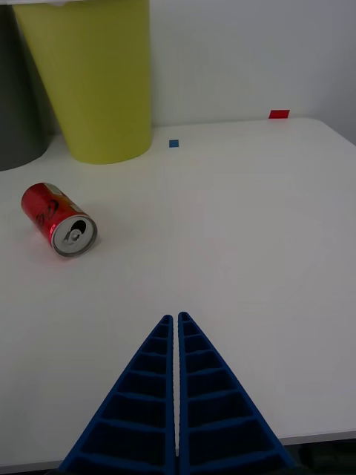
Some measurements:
the can width estimate	2 in
the can depth estimate	12 in
